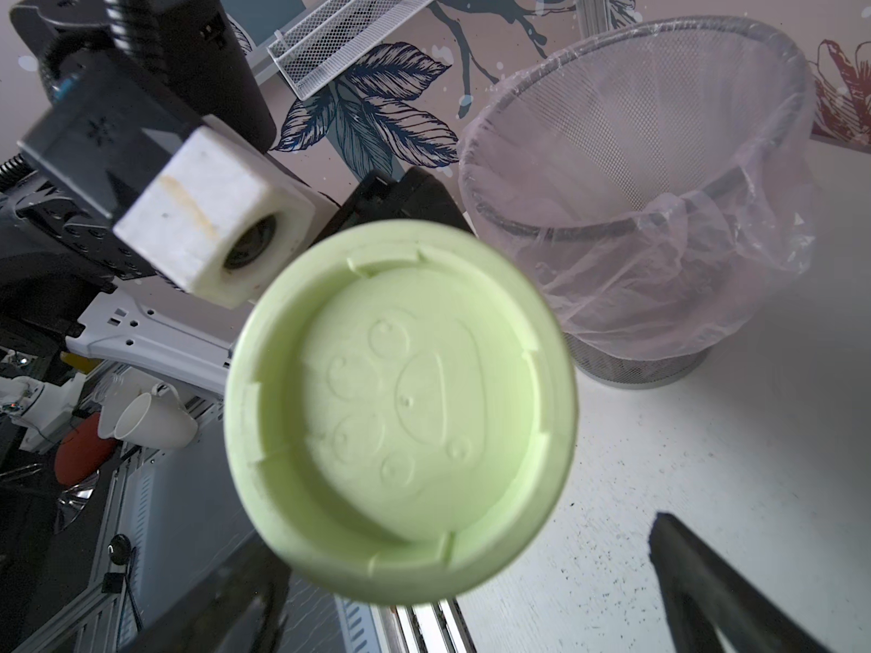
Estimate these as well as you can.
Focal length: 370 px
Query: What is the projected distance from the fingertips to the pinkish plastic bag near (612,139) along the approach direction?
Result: 0.372 m.
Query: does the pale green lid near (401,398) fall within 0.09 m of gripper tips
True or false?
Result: True.
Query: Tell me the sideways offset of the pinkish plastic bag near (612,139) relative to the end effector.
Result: Right by 0.148 m.
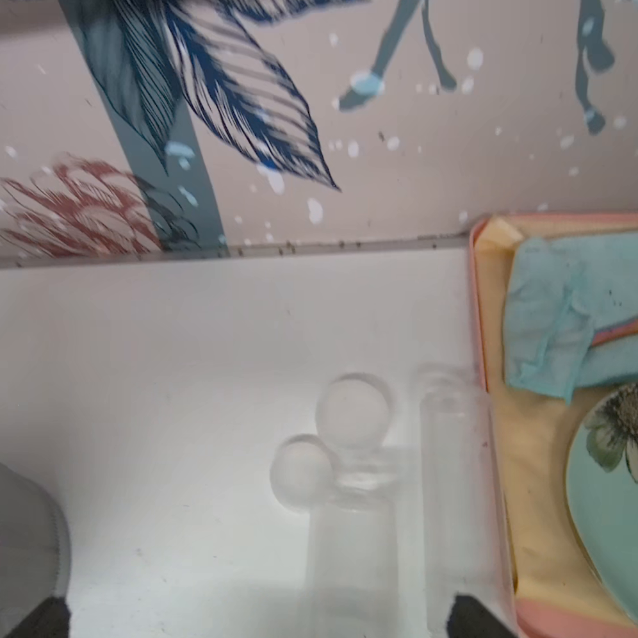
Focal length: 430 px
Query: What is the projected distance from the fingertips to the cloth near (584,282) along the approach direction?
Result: 0.330 m.
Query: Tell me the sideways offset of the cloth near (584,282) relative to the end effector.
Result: Right by 0.299 m.
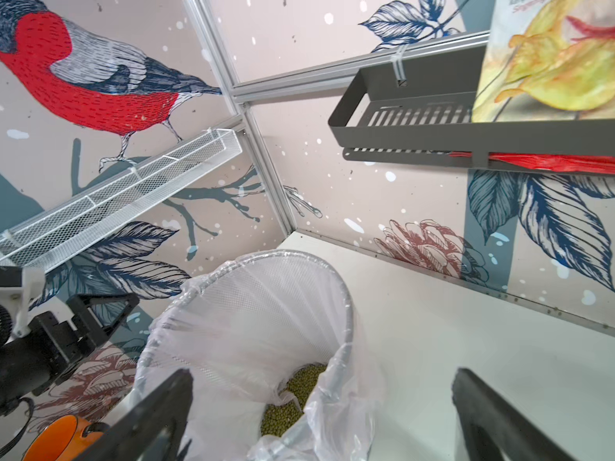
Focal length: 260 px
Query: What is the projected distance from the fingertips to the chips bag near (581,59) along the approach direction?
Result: 0.199 m.
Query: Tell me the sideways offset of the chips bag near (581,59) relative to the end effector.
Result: Right by 0.219 m.
